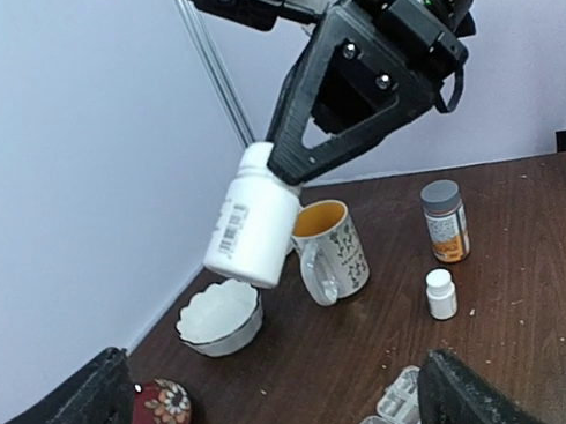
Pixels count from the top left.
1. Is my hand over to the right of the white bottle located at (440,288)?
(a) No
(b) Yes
(a)
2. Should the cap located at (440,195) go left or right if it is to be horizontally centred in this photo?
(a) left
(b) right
(a)
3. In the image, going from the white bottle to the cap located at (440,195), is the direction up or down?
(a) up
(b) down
(a)
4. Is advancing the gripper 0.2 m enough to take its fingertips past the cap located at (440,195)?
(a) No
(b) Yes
(a)
